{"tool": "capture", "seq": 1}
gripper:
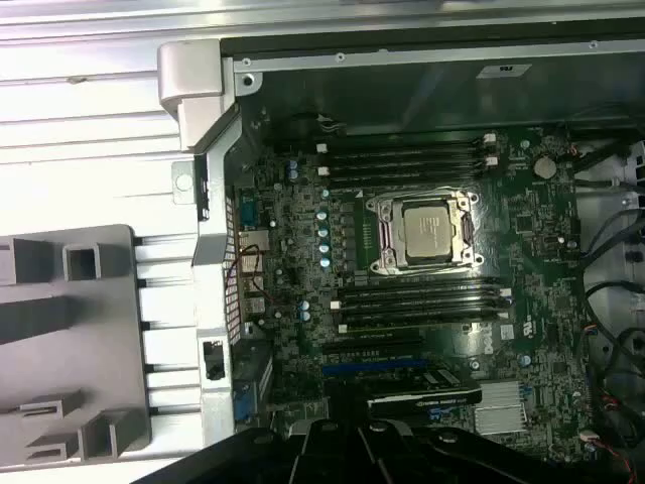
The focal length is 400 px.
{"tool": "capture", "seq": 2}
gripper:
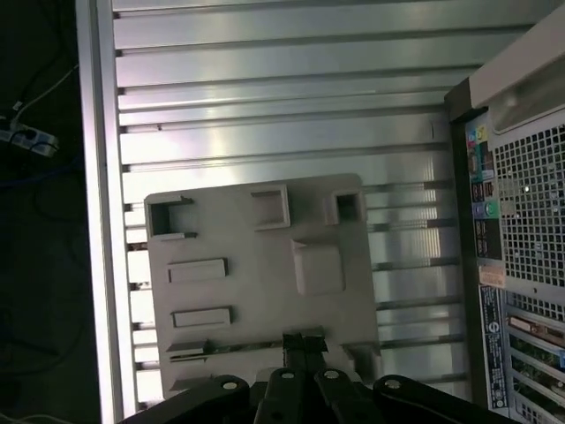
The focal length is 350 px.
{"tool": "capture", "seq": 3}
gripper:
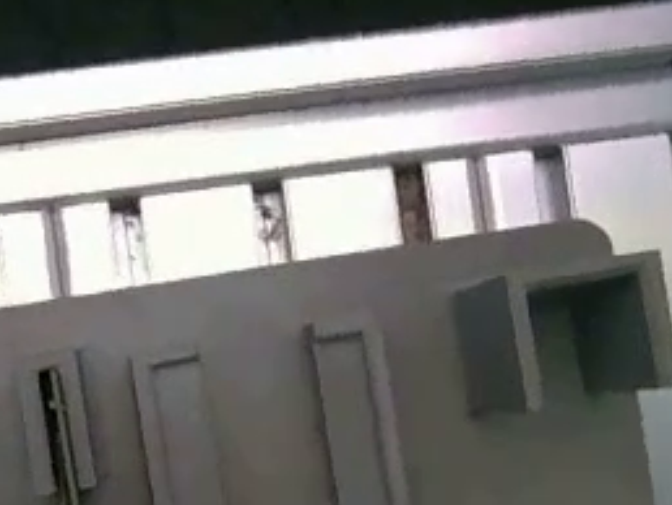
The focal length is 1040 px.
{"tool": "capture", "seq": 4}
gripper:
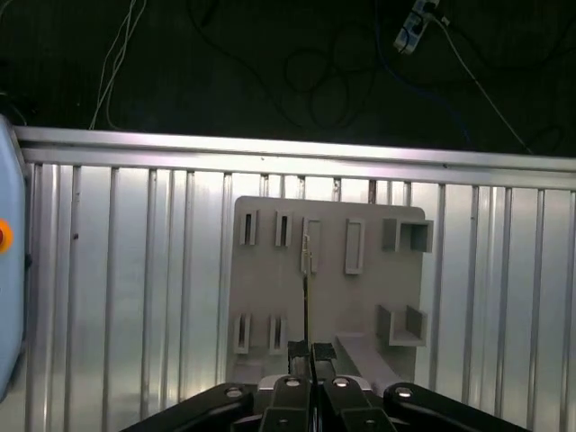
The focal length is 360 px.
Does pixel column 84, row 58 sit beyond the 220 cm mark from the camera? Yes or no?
no

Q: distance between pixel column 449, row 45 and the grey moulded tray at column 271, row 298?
about 127.4 cm

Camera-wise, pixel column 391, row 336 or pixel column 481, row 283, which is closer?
pixel column 391, row 336

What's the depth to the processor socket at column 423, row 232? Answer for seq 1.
about 35.2 cm

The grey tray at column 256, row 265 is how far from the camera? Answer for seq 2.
about 34.4 cm

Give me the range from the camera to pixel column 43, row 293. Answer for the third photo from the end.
about 114.9 cm

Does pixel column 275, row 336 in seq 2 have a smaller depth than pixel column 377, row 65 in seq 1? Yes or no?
no

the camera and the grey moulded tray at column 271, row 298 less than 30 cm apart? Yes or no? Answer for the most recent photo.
no

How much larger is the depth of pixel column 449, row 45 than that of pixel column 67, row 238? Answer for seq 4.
about 88.2 cm

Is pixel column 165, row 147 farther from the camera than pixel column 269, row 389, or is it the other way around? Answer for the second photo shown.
pixel column 165, row 147

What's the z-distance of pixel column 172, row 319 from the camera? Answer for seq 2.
about 32.9 cm

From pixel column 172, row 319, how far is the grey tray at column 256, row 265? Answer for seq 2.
about 9.3 cm

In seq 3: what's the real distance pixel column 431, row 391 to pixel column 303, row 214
about 6.0 cm

